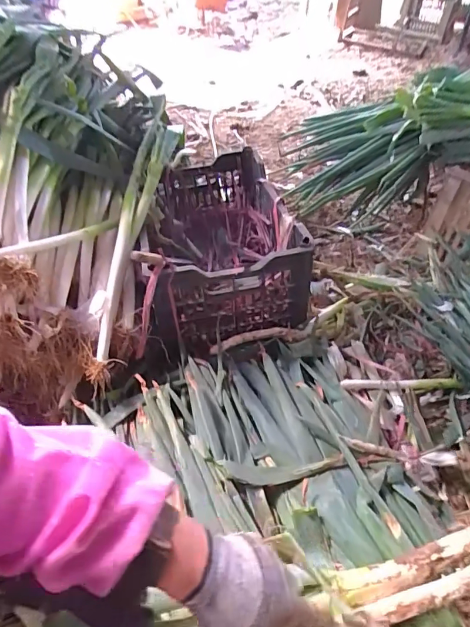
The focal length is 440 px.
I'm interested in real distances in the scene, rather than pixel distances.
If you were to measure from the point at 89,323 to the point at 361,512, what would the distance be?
1.814 feet

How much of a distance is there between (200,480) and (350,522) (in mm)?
226

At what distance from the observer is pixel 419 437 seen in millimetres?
860

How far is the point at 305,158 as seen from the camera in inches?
55.71

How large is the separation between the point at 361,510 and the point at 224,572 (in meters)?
0.36

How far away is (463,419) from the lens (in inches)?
36.90

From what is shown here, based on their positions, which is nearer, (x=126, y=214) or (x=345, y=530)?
(x=345, y=530)

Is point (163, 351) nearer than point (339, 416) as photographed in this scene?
No

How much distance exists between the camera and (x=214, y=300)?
0.91m

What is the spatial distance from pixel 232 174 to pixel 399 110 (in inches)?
18.49

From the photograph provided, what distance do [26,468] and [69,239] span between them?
628mm

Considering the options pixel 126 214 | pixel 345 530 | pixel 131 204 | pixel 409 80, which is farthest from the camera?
pixel 409 80

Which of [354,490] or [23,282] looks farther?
[23,282]

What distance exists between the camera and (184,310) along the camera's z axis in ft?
2.97

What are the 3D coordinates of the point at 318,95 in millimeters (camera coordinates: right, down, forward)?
(423, -1108, 2253)

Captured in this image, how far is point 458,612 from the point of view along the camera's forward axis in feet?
1.84

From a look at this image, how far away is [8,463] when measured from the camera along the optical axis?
0.30m

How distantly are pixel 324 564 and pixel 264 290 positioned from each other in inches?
19.86

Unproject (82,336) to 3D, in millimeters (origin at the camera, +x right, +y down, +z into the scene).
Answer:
(-278, 42, 807)

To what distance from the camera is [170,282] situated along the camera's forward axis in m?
0.83

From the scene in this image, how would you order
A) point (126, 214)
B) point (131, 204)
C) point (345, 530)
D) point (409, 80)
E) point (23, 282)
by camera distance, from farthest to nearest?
point (409, 80) > point (131, 204) > point (126, 214) > point (23, 282) > point (345, 530)

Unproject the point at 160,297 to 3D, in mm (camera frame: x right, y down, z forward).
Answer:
(-145, -31, 858)

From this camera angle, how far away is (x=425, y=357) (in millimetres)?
945
